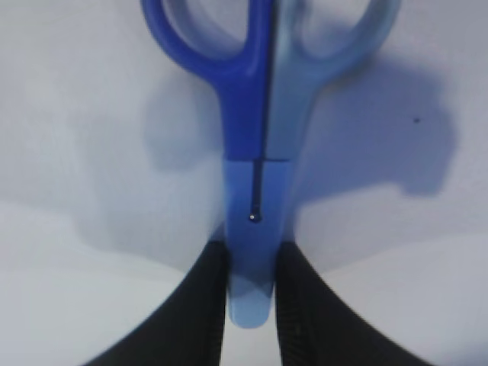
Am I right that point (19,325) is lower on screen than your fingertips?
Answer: yes
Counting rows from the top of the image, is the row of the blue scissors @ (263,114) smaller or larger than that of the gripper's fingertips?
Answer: smaller
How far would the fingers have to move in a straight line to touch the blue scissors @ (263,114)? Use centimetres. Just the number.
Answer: 5.5
